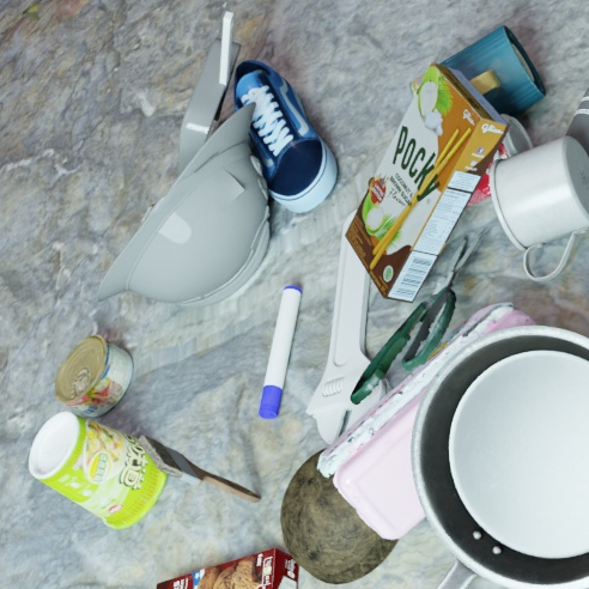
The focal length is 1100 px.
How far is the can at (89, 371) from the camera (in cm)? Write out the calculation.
Edges: (116, 344), (73, 412)
Real size across the view ≈ 9.0 cm
Apparent size = √((116 − 73)² + (412 − 344)²) = 80 px
Depth = focal length × real size ÷ apparent size = 1100 × 9.0 ÷ 80 = 123.8 cm
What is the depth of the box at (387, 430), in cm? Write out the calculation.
Edges: (342, 498), (534, 322)
Real size across the view ≈ 20.8 cm
Apparent size = √((534 − 342)² + (498 − 322)²) = 260 px
Depth = focal length × real size ÷ apparent size = 1100 × 20.8 ÷ 260 = 88.0 cm
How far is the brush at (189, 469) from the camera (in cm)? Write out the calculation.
Edges: (139, 439), (257, 502)
Real size across the view ≈ 11.7 cm
Apparent size = √((257 − 139)² + (502 − 439)²) = 134 px
Depth = focal length × real size ÷ apparent size = 1100 × 11.7 ÷ 134 = 96.0 cm
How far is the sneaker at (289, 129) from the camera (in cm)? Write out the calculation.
Edges: (254, 60), (313, 209)
Real size across the view ≈ 17.8 cm
Apparent size = √((313 − 254)² + (209 − 60)²) = 160 px
Depth = focal length × real size ÷ apparent size = 1100 × 17.8 ÷ 160 = 122.4 cm
